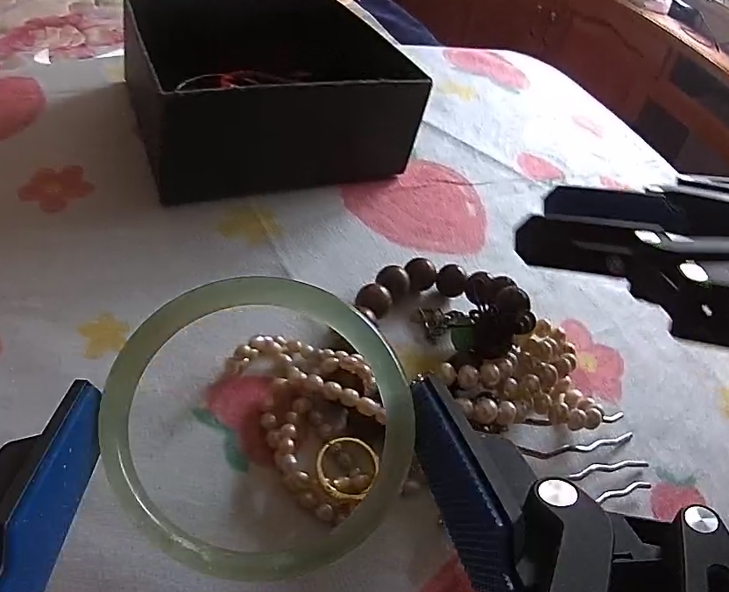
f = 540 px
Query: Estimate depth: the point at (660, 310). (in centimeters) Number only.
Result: 26.3
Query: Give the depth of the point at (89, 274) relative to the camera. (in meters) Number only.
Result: 0.188
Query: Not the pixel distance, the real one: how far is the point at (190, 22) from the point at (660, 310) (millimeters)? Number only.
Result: 310
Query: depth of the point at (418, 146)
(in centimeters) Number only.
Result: 30.3
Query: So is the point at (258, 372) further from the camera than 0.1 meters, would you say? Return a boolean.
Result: true
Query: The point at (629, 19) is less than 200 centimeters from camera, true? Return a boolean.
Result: true
